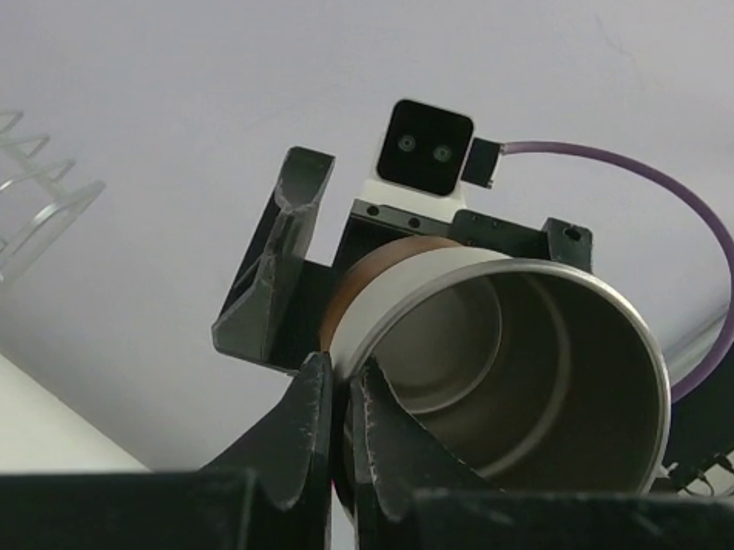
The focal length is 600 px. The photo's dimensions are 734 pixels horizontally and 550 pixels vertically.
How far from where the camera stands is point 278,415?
10.0 cm

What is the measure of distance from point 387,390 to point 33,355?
0.69m

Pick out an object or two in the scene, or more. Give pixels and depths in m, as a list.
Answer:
- brown cup [531, 367]: 0.180 m

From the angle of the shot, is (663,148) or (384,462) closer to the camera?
(384,462)

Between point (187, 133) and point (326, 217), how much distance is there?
0.588 ft

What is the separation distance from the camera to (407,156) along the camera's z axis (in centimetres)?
30.1

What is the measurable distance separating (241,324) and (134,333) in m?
0.55

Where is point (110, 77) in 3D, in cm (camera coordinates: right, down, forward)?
(-26.8, -20.6, 61.8)

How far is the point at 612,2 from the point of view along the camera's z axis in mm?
678

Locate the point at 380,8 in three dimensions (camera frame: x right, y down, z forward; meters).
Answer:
(0.013, -0.281, 0.641)

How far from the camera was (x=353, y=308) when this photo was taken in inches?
5.80

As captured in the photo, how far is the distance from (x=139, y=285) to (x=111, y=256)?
45 mm

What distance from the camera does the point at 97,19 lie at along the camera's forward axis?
1.968 ft

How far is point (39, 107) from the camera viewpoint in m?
0.61

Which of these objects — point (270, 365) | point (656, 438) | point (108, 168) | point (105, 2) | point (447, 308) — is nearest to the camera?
point (656, 438)

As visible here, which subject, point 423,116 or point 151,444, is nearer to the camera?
point 423,116

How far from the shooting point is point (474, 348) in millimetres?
190

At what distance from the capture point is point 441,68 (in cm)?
67.0
